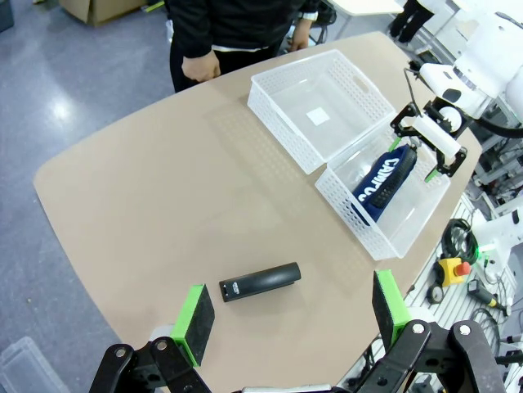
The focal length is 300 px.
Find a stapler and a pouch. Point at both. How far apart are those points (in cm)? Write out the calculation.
Stapler: pixel (259, 282), depth ≈ 41.6 cm
Pouch: pixel (385, 182), depth ≈ 51.1 cm
Difference across the image ≈ 27.4 cm
Depth difference = 51.1 − 41.6 = 9.5 cm
Distance = √(difference across the image² + depth difference²) = √(27.4² + 9.5²) = 29.0 cm
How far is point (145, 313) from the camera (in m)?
0.39
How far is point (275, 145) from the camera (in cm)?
57.2
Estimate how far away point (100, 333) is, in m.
1.06
